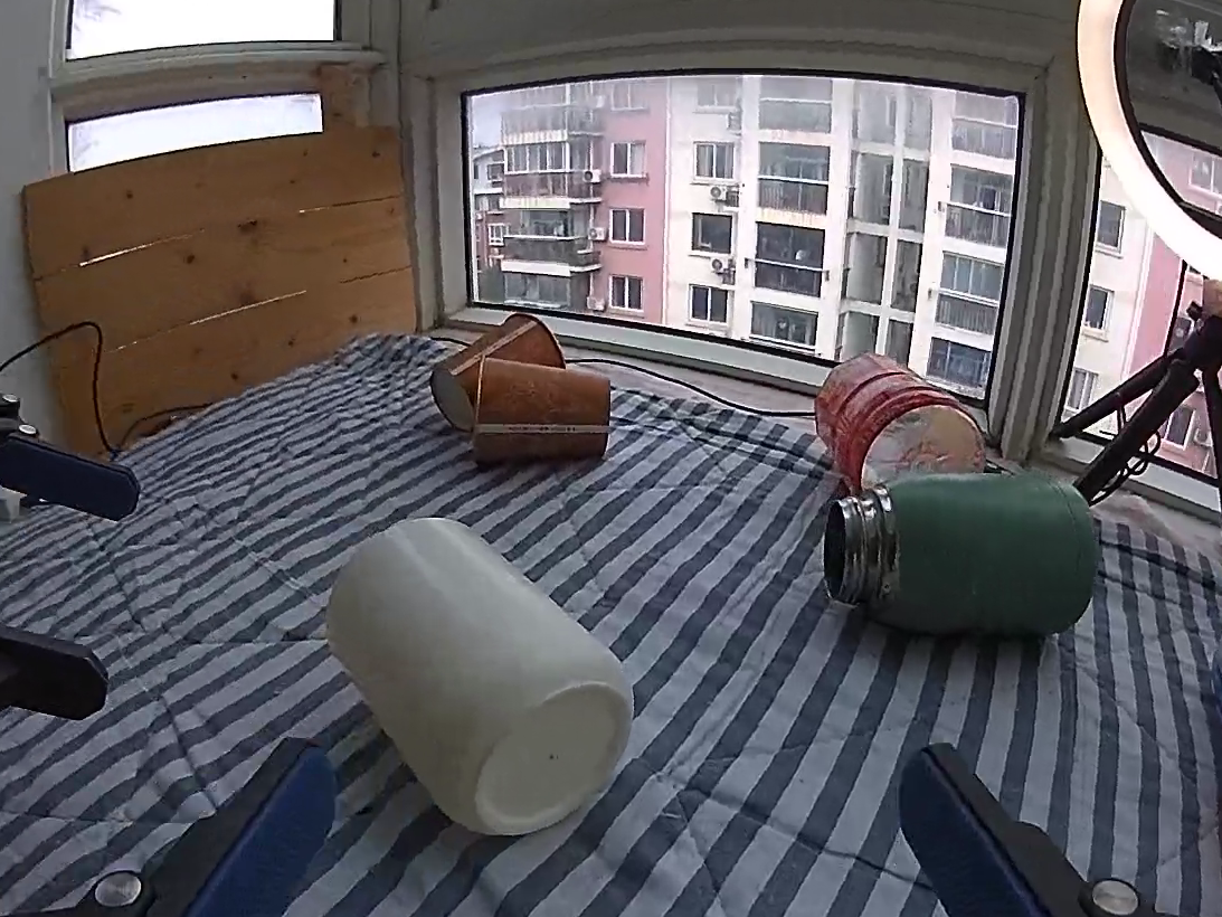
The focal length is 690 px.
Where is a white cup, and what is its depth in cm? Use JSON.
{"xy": [477, 673], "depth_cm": 18.7}
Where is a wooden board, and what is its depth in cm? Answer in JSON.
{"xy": [220, 265], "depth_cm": 58.2}
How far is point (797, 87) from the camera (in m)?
0.524
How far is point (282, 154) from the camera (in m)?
0.593
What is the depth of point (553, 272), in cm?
78.6
